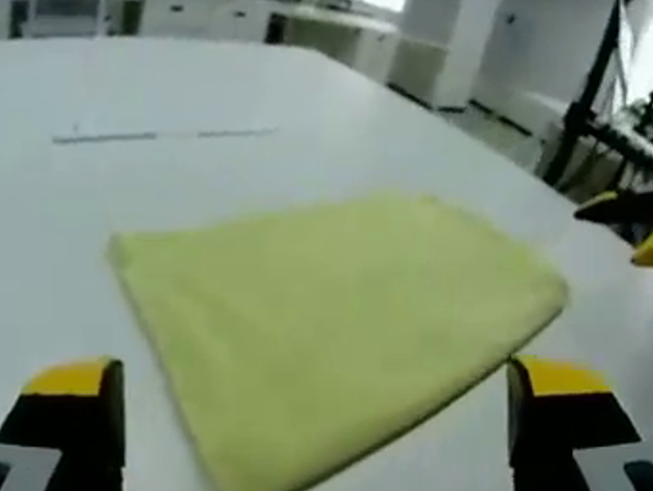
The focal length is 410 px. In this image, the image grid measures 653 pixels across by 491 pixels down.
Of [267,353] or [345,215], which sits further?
[345,215]

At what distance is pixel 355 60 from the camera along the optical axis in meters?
2.808

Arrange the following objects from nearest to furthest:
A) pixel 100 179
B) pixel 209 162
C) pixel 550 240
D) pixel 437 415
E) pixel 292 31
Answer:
pixel 437 415 → pixel 100 179 → pixel 209 162 → pixel 550 240 → pixel 292 31

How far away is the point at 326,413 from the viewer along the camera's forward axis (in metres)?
0.222

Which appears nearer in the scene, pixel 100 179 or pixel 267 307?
pixel 267 307

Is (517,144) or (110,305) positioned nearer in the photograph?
(110,305)

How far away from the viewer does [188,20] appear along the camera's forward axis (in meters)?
1.992

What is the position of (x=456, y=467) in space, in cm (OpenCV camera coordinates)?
(7.7, 13.4, 20.9)

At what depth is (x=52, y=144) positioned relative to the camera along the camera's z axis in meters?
0.365

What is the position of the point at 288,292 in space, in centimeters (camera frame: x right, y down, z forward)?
(-2.7, 3.4, 29.3)

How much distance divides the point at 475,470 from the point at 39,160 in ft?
1.510

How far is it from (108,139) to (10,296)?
25.6 centimetres

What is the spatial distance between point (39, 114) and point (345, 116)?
1.605 ft

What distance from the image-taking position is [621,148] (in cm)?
62.3

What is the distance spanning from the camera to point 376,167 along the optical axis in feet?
1.711

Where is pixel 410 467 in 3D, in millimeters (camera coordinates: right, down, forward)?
(48, 128, 205)

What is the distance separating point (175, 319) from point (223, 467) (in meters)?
0.102

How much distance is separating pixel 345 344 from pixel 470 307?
127 millimetres

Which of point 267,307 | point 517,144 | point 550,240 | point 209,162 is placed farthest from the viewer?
point 517,144

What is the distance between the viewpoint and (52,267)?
245 millimetres

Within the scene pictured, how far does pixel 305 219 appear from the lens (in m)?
0.376

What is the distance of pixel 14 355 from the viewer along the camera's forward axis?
182 millimetres

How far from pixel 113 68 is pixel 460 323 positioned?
683mm
